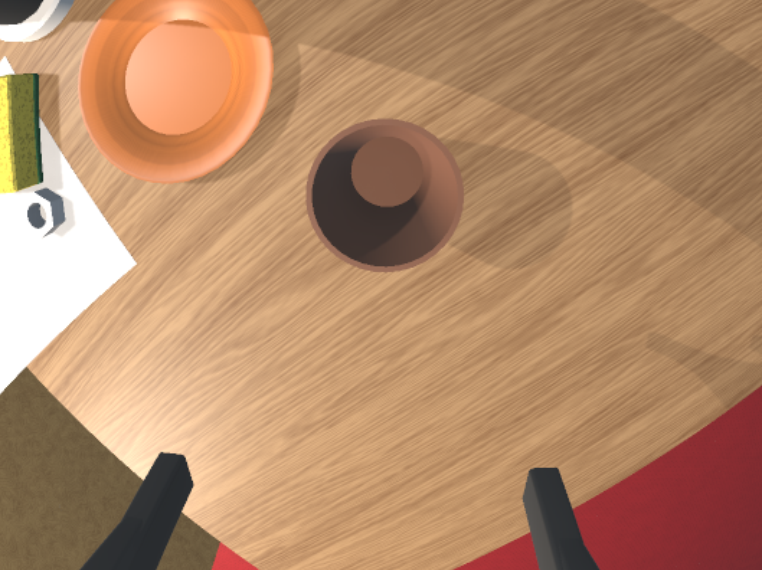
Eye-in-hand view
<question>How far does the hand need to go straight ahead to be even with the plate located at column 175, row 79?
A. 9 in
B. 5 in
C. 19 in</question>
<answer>A</answer>
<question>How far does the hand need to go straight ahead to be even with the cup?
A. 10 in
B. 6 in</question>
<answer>A</answer>
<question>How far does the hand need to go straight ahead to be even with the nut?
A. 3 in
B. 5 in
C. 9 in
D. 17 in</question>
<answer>C</answer>
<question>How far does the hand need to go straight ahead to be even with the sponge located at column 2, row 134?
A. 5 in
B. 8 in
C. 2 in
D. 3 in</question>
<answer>B</answer>
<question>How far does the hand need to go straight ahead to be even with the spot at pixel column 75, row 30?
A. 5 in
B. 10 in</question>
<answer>B</answer>
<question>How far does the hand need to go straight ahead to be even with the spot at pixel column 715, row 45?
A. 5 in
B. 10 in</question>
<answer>B</answer>
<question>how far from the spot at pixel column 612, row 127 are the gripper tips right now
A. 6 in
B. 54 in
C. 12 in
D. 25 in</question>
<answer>C</answer>
